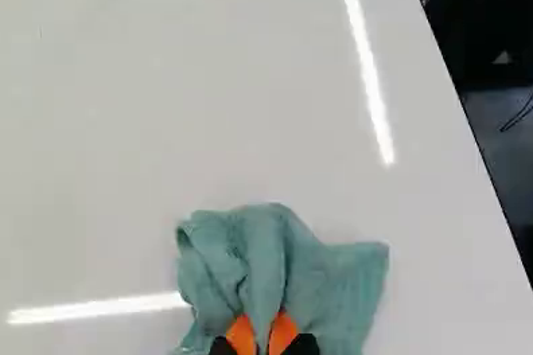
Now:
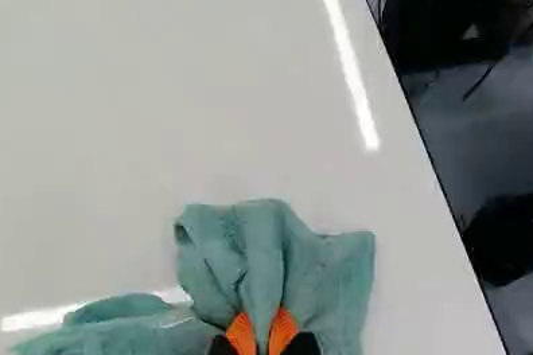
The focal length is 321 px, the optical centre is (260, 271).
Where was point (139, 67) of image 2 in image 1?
[204, 102]
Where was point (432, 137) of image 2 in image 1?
hidden
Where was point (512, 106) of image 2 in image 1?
out of view
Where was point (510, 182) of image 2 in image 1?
out of view
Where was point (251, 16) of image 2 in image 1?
[319, 54]
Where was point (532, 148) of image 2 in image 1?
out of view
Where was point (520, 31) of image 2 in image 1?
out of view
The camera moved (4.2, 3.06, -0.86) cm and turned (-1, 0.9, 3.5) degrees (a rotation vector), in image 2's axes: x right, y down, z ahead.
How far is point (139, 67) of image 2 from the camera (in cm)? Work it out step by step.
Same point in image 1: (204, 102)
Lens distortion: small
Corrected for the turn = (204, 102) rotated by (1, -0.9, -3.5) degrees = (188, 98)
Parallax in x = 188 - 139 = 49 px
Pixels from centre = 188 - 260 = -72 px
Depth = (focal length * move right - pixels from centre * move ahead) / parallax = (321 * 4.2 - (-72) * (-0.86)) / 49 = (1348.2 - 61.92) / 49 = 1286.28 / 49 = 26.3 cm
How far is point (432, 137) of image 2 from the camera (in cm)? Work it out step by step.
Same point in image 1: hidden, so can't triangulate
Depth by eye: about 113.7 cm
